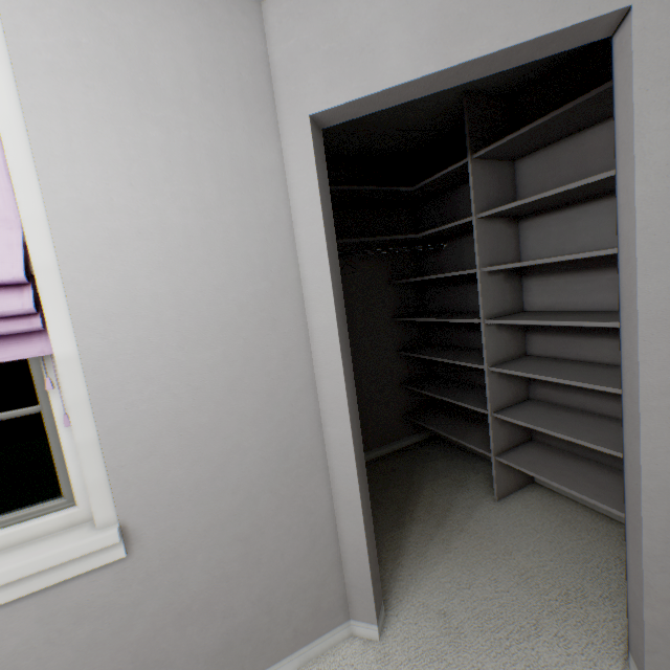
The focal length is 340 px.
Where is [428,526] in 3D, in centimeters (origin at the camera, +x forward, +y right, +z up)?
(205, 57, -117)

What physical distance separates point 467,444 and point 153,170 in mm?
2382

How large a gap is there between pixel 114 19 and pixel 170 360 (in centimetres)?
103

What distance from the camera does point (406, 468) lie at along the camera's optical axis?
107 inches

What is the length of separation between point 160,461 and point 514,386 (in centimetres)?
207

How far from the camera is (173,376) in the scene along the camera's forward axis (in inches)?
43.6

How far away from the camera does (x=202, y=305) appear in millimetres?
1134

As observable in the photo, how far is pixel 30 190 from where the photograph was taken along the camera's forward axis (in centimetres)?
93

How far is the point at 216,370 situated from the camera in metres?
1.17

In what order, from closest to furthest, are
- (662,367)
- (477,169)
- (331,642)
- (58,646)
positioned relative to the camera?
(662,367), (58,646), (331,642), (477,169)

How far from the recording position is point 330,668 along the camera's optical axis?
1.35 meters

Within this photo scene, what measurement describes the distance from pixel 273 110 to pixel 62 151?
0.67 meters

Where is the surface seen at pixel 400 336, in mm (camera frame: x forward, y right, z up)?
(3002, 586, -14)

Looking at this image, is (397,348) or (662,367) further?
(397,348)

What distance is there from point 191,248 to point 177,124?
39 cm

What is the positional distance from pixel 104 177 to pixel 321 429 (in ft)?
3.67

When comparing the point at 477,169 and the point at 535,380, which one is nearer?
the point at 477,169

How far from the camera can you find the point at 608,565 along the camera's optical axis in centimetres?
163

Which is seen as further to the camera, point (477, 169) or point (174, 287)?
point (477, 169)

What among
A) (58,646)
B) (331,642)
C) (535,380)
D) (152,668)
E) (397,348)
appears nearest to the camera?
(58,646)

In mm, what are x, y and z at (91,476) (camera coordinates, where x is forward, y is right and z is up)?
(1026, -746, -435)

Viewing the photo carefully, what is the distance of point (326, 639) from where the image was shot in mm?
1415

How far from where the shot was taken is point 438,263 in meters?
2.81
